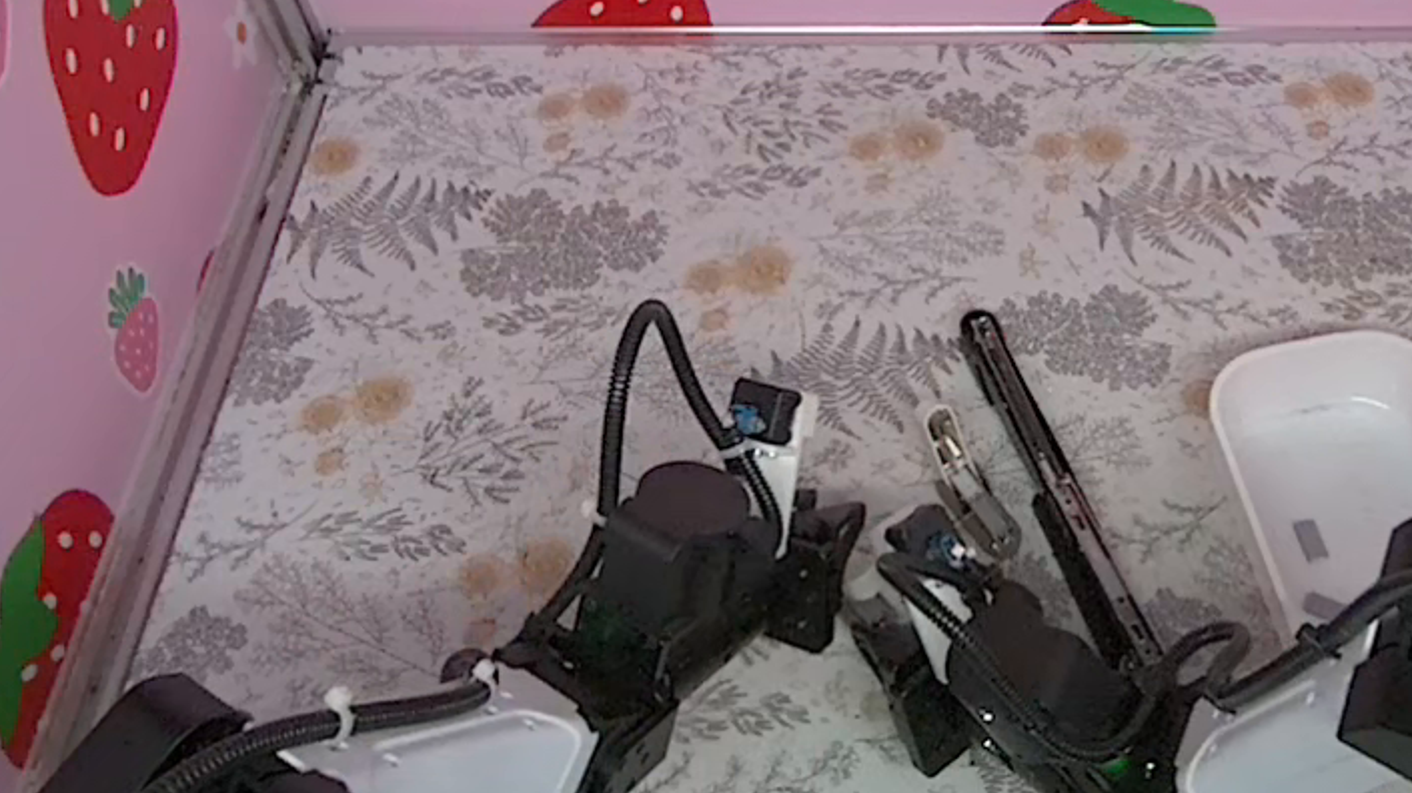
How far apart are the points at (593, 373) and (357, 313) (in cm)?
18.8
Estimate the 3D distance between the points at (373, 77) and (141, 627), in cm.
47.1
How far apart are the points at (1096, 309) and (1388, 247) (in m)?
0.233
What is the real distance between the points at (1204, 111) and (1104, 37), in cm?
11.4
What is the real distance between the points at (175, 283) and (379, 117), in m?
0.197
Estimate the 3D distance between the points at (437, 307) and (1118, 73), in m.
0.569
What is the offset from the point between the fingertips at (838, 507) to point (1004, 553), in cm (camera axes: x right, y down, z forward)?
10.5, 3.9, 4.2
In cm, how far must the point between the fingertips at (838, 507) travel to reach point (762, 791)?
16.8
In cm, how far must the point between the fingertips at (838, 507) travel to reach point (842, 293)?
21.1
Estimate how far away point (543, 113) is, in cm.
119.1
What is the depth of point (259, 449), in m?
0.999
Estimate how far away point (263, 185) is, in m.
1.209
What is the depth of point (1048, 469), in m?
0.961
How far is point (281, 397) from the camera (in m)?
1.024
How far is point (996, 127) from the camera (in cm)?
118.6
